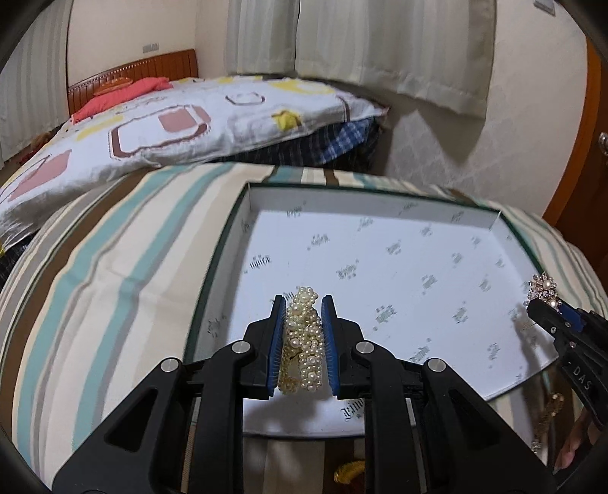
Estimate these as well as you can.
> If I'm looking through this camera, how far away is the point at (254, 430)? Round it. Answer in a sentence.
Its depth is about 10cm.
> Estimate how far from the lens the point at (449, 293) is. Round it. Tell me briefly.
Roughly 18cm.
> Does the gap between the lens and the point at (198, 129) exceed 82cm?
No
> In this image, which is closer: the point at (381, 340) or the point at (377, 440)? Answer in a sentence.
It's the point at (377, 440).
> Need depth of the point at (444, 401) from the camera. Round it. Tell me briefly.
Maybe 4cm.
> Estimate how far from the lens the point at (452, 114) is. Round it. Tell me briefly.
Approximately 59cm.
